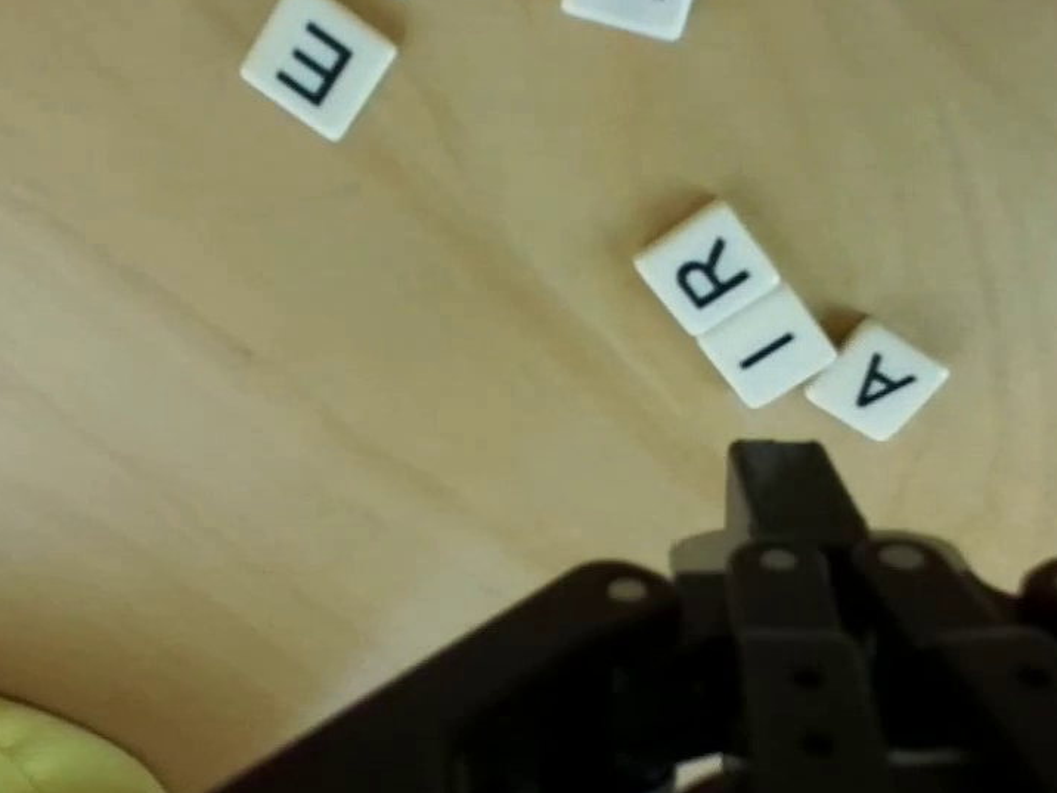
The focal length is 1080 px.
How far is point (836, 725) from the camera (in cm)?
9.1
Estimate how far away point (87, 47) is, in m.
0.174
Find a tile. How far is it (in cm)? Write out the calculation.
Location: (316, 61)
Opposite edges: (265, 23), (369, 96)
Size in the image = sqrt((369 - 265)^2 + (96 - 23)^2) = 127 px
True size ≈ 1.9 cm
Depth = focal length * true size / size in the image = 1080 * 1.9 / 127 = 16.2 cm
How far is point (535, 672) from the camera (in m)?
0.105
